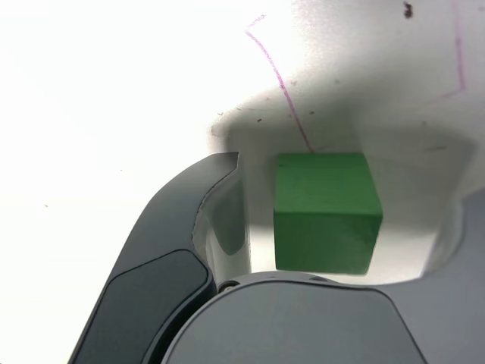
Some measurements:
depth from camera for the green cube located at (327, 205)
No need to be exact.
11 cm
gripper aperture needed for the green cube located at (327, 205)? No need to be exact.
4 cm
